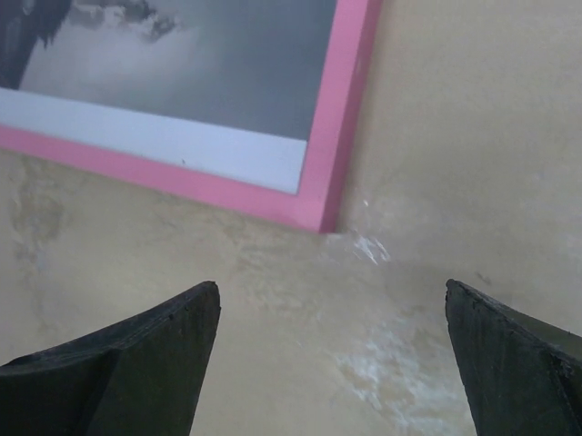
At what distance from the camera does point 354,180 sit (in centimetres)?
24.9

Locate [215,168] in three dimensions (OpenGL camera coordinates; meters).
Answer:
(-0.053, 0.035, -0.290)

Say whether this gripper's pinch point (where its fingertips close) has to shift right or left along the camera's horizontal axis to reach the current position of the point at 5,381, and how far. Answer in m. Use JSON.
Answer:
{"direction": "left", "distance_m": 0.053}

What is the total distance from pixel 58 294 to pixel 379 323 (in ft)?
1.040

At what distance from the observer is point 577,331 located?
0.186 metres

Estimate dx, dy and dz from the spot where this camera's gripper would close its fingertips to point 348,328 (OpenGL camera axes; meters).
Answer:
(0.022, -0.043, -0.102)

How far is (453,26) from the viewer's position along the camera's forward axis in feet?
0.717

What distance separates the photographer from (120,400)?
0.275 feet

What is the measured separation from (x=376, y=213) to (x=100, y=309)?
0.882ft

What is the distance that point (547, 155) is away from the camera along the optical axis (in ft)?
0.636

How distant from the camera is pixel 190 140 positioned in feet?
0.992

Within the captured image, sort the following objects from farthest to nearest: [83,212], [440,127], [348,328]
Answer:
[83,212], [348,328], [440,127]

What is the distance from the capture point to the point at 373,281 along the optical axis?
24.2cm

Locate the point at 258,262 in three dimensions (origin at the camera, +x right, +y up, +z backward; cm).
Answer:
(-2.2, -3.2, -28.4)

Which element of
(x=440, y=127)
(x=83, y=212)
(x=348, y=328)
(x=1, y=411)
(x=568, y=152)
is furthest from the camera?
(x=83, y=212)

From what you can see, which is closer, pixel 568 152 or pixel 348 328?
pixel 568 152

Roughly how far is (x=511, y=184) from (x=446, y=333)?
0.302 feet

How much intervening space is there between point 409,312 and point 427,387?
0.045 m

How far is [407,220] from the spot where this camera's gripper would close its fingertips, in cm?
10.4

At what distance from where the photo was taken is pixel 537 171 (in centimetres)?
19.6

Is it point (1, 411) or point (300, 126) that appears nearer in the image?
point (1, 411)

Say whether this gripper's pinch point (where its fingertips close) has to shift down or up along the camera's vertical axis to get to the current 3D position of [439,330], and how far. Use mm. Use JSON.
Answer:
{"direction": "down", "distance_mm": 37}

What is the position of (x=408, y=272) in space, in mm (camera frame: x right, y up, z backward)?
(71, -33, -231)

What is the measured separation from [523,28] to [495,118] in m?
0.050

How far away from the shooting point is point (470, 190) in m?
0.213

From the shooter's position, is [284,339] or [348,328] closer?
[348,328]

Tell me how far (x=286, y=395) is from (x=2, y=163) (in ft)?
1.273
